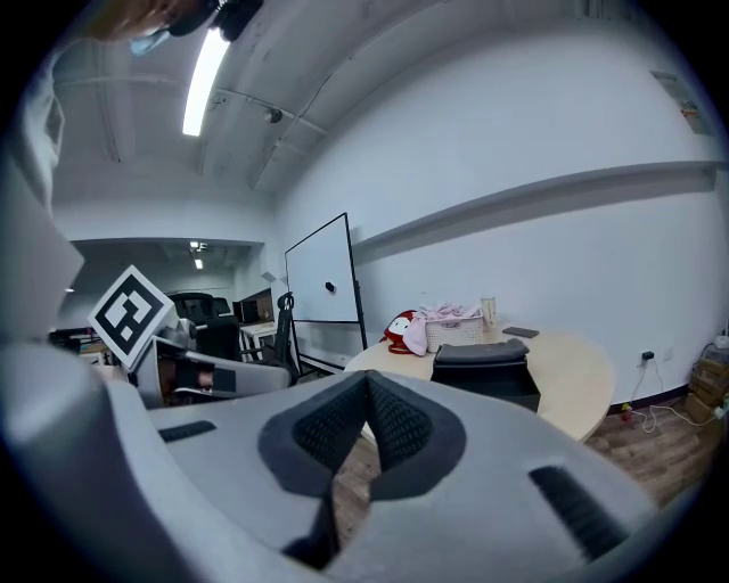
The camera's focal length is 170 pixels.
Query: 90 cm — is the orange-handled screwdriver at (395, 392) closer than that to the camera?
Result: This photo doesn't show any orange-handled screwdriver.
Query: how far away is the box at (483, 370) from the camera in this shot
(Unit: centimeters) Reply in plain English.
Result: The range from the camera to the box at (483, 370) is 36 cm.
